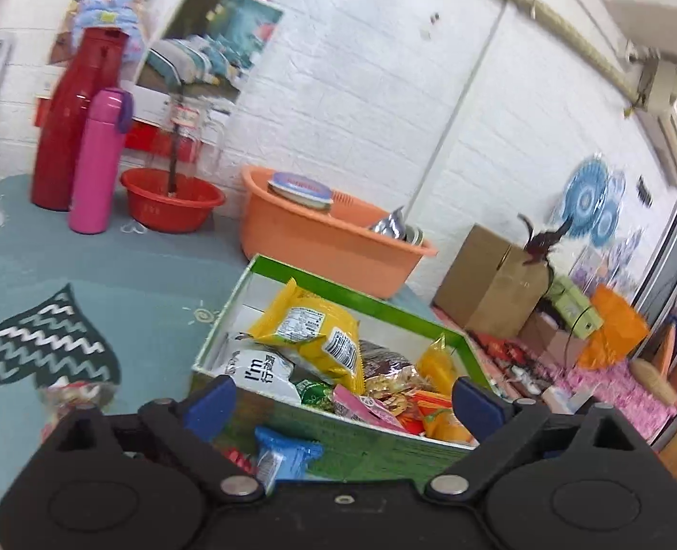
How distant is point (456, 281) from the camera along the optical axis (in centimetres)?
91.3

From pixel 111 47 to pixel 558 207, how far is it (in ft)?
3.987

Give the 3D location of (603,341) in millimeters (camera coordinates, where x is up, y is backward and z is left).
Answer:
(-225, -1017, -963)

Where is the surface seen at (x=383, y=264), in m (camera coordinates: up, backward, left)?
(0.015, -0.539, -0.068)

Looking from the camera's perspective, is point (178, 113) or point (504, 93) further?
point (504, 93)

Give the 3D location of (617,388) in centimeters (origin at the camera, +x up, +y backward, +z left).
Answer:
(-43.1, -103.8, -110.7)

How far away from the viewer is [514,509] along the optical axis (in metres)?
0.045

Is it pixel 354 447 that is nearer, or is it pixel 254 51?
pixel 354 447

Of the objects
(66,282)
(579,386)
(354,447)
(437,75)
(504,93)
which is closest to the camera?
(354,447)

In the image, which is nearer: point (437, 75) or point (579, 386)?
point (437, 75)

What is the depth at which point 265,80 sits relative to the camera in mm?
578

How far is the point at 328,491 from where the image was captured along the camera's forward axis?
0.183ft

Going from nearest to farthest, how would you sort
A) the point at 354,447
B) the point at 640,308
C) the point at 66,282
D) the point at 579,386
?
the point at 354,447
the point at 66,282
the point at 579,386
the point at 640,308

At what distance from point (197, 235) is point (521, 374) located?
776 millimetres

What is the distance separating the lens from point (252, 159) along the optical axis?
64.5 cm

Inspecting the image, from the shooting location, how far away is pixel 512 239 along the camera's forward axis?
98.0 centimetres

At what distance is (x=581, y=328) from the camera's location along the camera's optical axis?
88.2 cm

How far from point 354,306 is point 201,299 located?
0.179 meters

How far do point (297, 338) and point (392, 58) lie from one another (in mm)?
616

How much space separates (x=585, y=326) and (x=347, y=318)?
0.929m

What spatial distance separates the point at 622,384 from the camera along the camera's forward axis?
3.683ft

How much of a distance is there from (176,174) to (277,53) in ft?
0.934

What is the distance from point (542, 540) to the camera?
0.036 m
